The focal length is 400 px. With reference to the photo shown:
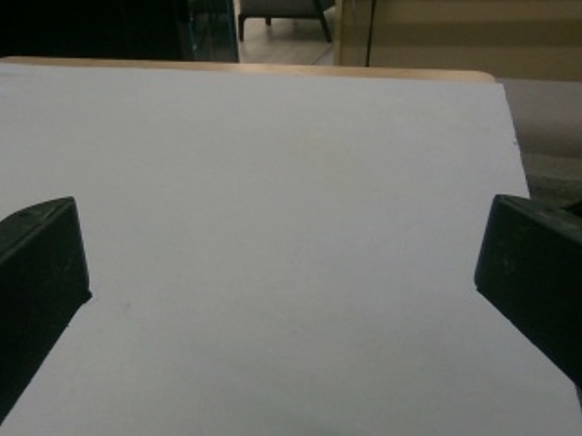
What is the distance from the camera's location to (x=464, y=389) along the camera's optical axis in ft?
0.494

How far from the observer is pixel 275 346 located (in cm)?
16.5

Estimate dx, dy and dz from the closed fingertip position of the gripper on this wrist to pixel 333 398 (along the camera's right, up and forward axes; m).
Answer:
(0.018, -0.058, 0.034)

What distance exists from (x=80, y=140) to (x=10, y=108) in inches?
5.91

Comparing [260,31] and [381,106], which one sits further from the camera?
[260,31]

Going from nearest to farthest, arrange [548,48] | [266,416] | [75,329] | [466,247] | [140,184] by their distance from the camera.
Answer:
[266,416] < [75,329] < [466,247] < [140,184] < [548,48]

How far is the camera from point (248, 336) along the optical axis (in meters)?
0.168

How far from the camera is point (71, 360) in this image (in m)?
0.158

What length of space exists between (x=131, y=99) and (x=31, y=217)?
36.4 centimetres

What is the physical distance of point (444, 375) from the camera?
0.155 metres

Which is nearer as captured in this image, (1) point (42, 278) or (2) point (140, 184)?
(1) point (42, 278)

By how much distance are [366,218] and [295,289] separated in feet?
0.221

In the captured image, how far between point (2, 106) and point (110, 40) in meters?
1.043

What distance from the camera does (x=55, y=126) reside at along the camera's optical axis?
1.154 ft

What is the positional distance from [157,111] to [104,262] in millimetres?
205

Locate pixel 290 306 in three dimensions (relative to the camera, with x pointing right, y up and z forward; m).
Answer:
(-0.001, -0.040, 0.182)

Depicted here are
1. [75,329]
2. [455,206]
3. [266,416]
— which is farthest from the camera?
[455,206]

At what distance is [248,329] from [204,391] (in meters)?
0.032

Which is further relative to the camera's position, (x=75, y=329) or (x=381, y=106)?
(x=381, y=106)

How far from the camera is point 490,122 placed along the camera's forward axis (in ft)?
1.039

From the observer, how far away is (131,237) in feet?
0.728

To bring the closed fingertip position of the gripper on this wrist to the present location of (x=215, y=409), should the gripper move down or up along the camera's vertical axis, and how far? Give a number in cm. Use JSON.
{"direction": "down", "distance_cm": 6.2}

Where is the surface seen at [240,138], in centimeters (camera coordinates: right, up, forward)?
(-4.0, 6.2, 30.9)

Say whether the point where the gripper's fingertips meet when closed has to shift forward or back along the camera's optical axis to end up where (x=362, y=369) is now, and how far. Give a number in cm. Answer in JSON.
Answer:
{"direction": "forward", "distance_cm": 4.4}

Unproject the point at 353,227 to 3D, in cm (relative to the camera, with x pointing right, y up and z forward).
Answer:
(3.4, -0.6, 22.5)

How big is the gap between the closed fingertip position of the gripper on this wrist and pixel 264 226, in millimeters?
116

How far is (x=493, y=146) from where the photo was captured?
286mm
